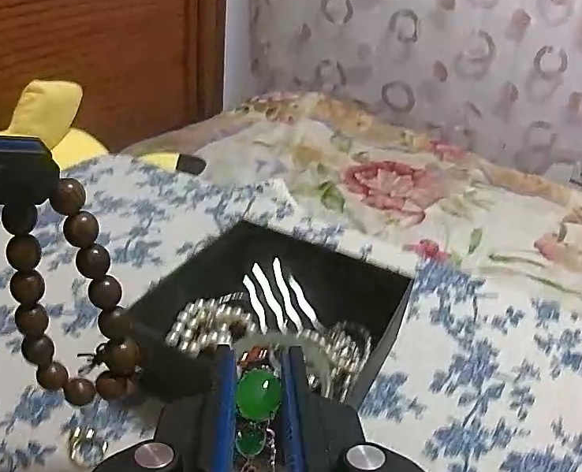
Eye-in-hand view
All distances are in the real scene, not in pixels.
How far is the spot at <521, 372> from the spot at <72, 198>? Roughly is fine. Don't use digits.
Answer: Twelve inches
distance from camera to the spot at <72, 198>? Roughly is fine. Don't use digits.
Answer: Six inches
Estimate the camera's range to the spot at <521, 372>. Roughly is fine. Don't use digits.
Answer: Twelve inches
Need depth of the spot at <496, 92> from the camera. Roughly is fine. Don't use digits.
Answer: Seventy-five inches
